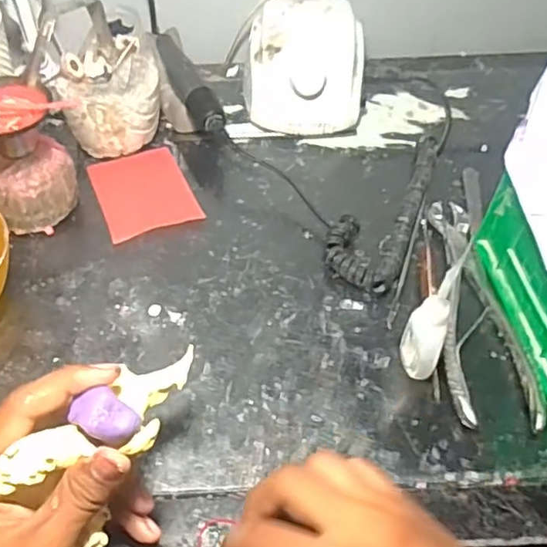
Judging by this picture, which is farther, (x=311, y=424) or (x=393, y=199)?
(x=393, y=199)

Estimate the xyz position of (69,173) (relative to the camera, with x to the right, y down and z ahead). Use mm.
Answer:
(-159, -78, 465)

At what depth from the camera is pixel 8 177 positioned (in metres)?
0.435

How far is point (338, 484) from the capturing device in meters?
0.307

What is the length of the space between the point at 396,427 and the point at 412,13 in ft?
1.520

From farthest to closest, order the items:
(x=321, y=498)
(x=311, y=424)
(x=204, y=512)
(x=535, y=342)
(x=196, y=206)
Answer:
1. (x=196, y=206)
2. (x=535, y=342)
3. (x=311, y=424)
4. (x=204, y=512)
5. (x=321, y=498)

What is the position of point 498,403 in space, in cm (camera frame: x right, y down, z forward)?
(14.2, 8.3, 41.4)

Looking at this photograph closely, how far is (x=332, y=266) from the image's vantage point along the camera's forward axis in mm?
461

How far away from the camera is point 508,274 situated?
0.463m

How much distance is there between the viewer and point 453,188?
537 mm

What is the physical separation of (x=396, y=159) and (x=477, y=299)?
16.1 cm

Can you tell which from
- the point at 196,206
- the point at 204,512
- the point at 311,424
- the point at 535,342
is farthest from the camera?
the point at 196,206

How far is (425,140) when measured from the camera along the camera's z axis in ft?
1.814

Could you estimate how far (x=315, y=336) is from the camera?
42.9cm

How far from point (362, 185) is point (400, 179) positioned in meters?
0.035

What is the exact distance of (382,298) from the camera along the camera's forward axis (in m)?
0.454

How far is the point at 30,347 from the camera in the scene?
403mm

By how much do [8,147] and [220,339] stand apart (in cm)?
21.2

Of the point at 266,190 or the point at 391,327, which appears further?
the point at 266,190

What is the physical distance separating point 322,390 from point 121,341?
0.454 ft

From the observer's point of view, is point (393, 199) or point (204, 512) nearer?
point (204, 512)

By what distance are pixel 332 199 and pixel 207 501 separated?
269mm

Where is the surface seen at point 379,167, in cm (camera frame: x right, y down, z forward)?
(9.2, -9.3, 55.2)
